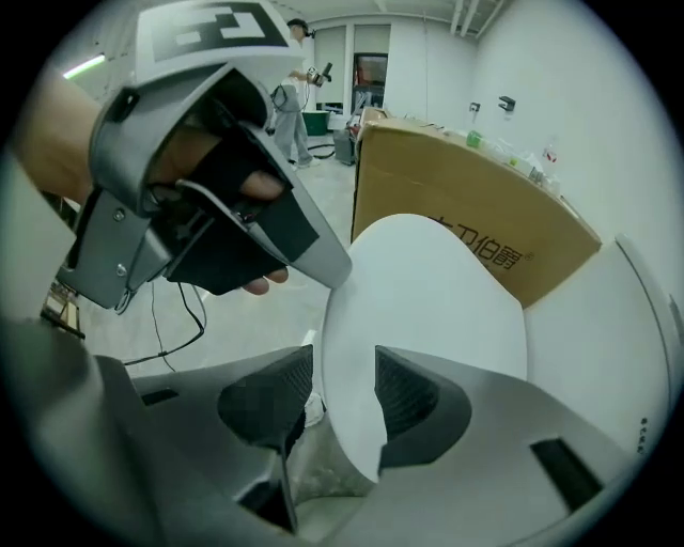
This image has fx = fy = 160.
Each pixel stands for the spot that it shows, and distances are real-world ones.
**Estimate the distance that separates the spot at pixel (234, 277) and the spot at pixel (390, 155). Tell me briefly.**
It's about 16.4 in.

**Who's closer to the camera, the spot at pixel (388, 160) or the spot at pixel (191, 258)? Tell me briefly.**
Closer: the spot at pixel (191, 258)

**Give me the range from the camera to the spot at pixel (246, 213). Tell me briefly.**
The camera is 2.8 in from the spot at pixel (246, 213).

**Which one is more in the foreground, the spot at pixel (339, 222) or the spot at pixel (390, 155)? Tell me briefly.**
It's the spot at pixel (390, 155).

